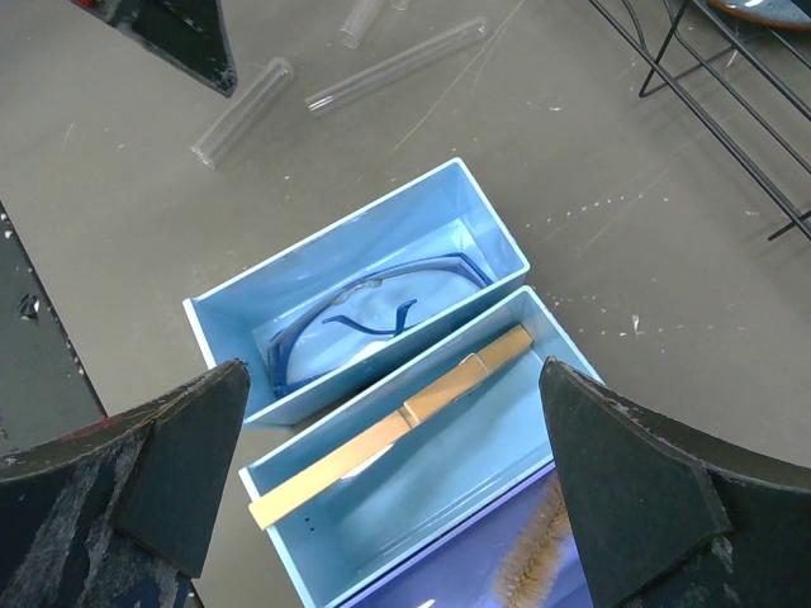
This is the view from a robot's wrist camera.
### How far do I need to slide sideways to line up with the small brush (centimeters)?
right 6.2 cm

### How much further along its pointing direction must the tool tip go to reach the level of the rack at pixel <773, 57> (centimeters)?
26.4 cm

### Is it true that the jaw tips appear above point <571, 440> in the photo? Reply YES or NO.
YES

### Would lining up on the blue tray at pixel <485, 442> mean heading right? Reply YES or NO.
YES

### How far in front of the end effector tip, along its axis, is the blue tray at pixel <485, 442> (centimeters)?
4.7 cm

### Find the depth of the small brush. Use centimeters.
23.4 cm

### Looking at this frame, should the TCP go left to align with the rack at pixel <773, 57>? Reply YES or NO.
NO

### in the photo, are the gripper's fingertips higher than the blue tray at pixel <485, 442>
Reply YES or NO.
YES

